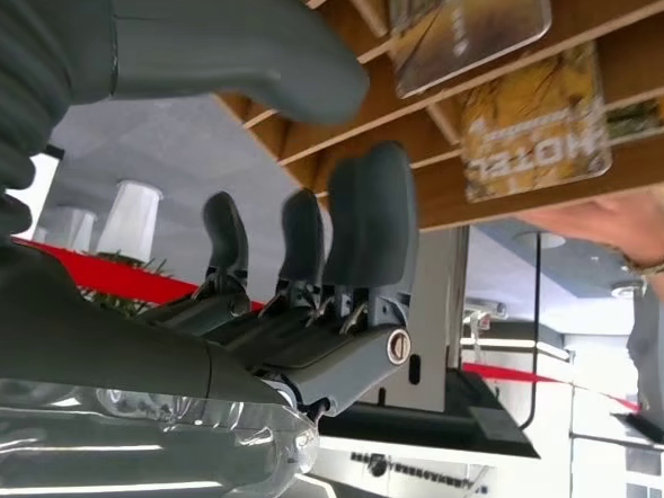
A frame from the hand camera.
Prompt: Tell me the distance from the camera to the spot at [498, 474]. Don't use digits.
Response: four hundred twenty-six centimetres

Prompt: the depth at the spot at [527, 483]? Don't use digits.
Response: four hundred twenty-six centimetres

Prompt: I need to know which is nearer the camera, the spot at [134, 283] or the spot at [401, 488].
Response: the spot at [134, 283]

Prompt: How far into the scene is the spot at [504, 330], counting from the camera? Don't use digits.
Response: four hundred fifty-seven centimetres

